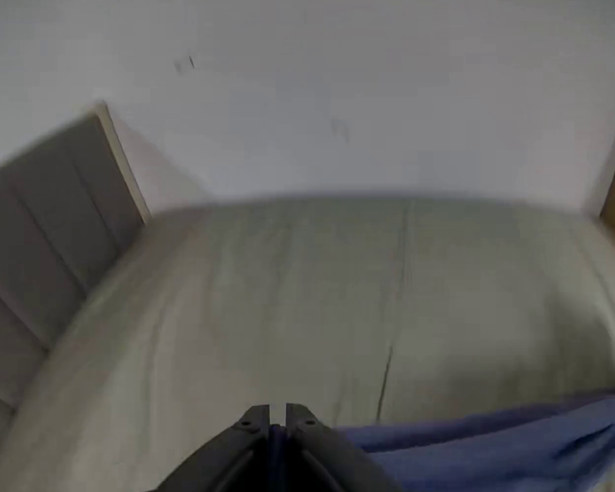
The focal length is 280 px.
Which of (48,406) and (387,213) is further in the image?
(387,213)

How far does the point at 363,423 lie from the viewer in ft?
0.828

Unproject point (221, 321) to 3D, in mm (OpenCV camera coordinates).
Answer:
(-125, 109, 384)

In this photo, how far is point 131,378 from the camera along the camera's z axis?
12.04 inches

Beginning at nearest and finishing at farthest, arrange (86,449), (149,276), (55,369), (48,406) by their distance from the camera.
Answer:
(86,449), (48,406), (55,369), (149,276)

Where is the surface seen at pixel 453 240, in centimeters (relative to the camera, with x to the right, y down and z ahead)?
(28.2, -1.9, 50.1)

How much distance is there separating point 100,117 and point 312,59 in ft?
1.796

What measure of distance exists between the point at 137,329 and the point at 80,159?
45.1 cm

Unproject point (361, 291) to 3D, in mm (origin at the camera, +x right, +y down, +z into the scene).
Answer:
(82, 67, 412)

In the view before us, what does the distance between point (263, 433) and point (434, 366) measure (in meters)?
0.291

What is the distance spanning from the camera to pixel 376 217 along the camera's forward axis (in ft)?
1.889

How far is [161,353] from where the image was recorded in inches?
13.38

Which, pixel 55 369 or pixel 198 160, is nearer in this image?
pixel 55 369

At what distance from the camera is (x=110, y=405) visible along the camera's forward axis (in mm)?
268

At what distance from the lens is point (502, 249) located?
47.2cm

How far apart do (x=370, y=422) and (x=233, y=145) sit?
64.6cm

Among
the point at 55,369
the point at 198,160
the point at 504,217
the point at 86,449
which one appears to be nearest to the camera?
the point at 86,449

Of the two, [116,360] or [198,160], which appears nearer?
[116,360]

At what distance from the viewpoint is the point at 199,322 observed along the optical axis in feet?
1.259

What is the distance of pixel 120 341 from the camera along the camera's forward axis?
1.180 ft

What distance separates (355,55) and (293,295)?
51.1 cm

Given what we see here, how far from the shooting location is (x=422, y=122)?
587 millimetres

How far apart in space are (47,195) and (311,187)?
616 mm
